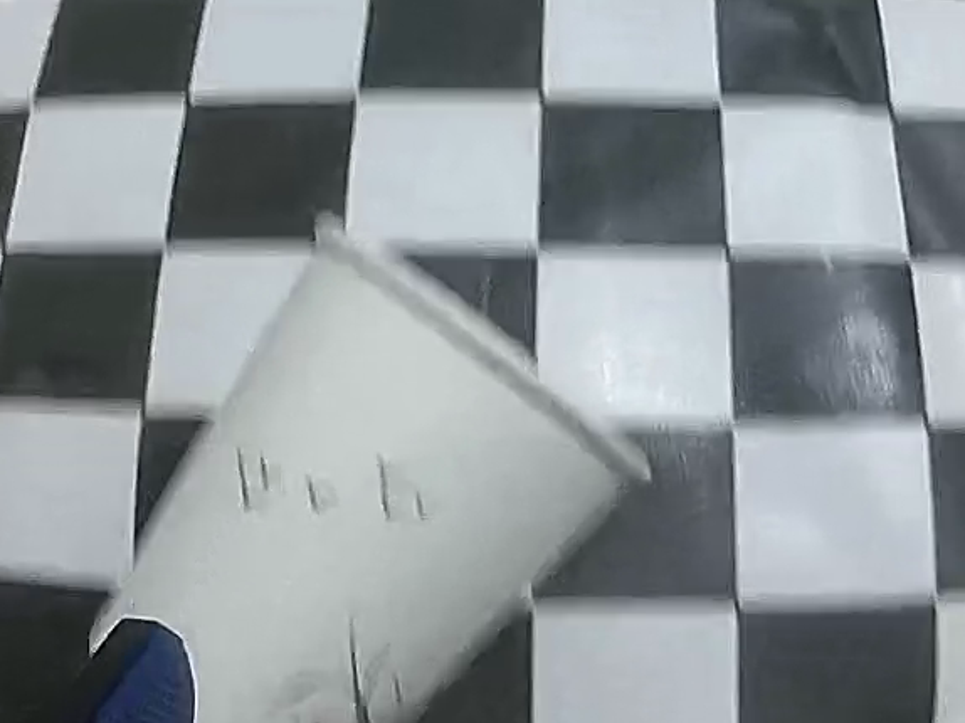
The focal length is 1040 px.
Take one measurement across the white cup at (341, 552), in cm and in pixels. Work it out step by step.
Actual span: about 5.8 cm
Opposite edges: (204, 432), (464, 659)
Apparent span = sqrt((464 - 204)^2 + (659 - 432)^2) = 345 px
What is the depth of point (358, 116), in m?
0.24
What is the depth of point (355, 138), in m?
0.24
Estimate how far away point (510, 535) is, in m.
0.16
